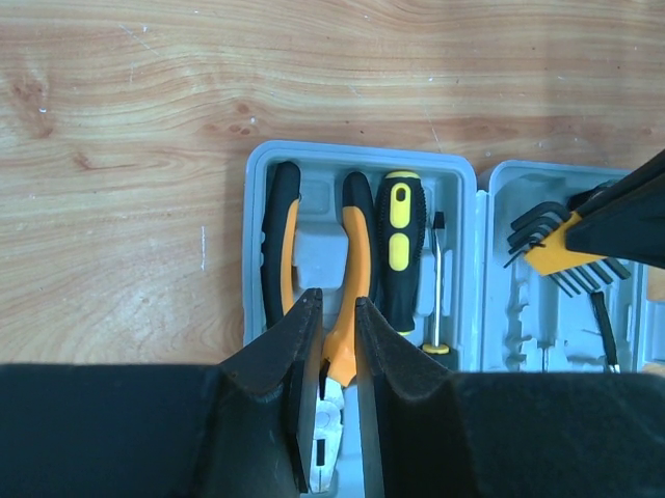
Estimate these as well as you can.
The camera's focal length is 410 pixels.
Where along the depth axis is pixel (317, 256), counting from the camera? (in centimetres) No need to be exact.
The distance from the camera to pixel (317, 256) comes out to 20 cm.
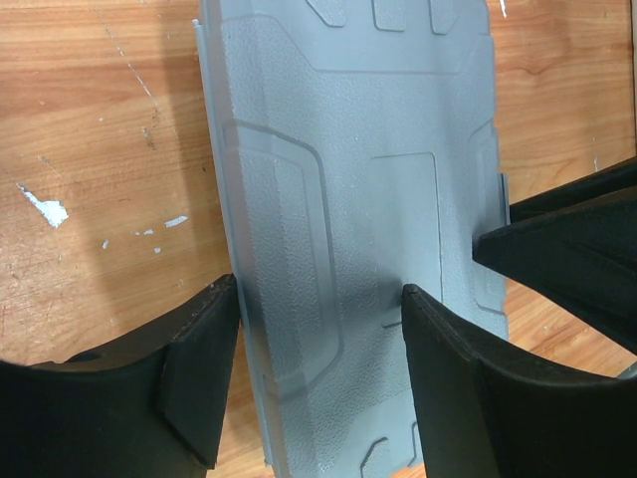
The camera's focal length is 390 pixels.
Where along the depth axis is pixel (165, 436), counting from the camera? (in centimetres) No need to be exact.
The distance from the camera to pixel (165, 436) comes out to 8 cm.
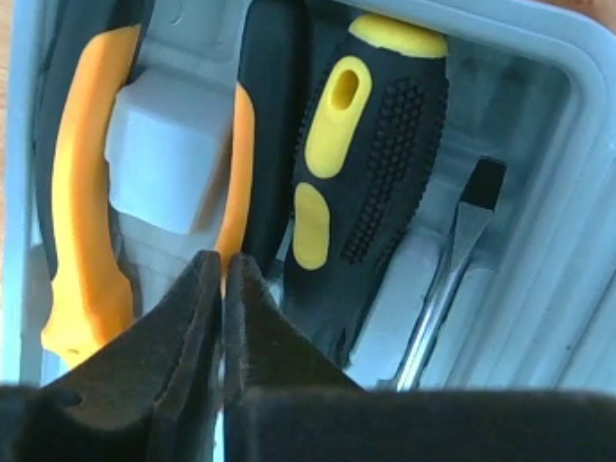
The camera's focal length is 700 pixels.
Where along the depth axis is pixel (385, 154), counting from the camera? (in centimetres) No need to be exact.
The distance from the camera to pixel (385, 154) comes out to 12 cm.
